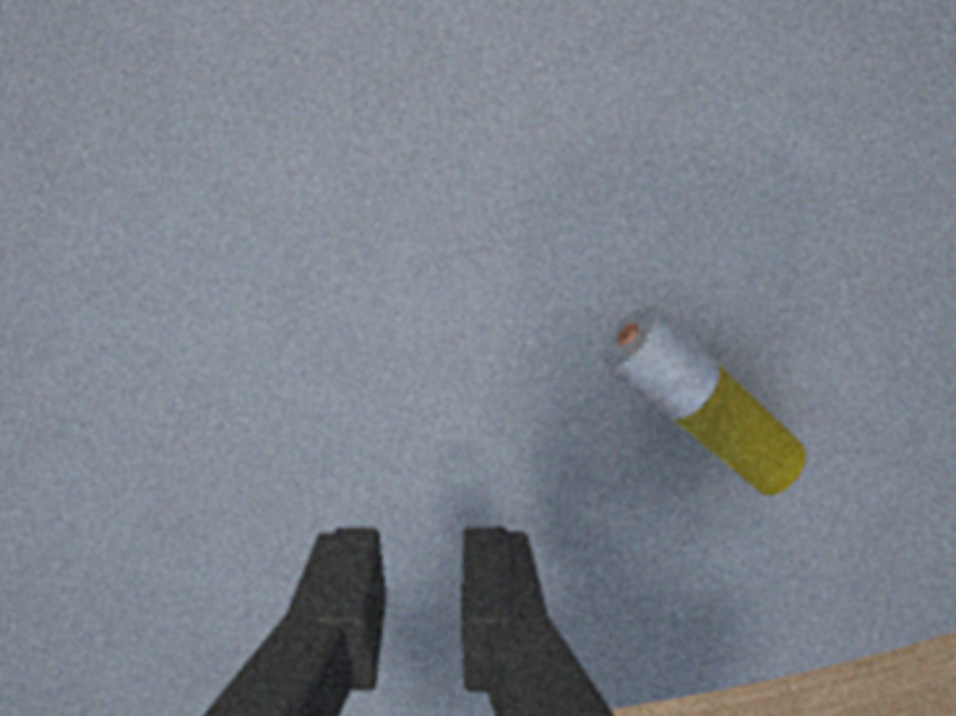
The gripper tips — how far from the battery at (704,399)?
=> 0.100 meters
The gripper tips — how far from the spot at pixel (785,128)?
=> 0.145 meters
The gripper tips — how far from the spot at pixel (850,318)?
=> 0.154 meters
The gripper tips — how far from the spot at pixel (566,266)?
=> 0.099 meters
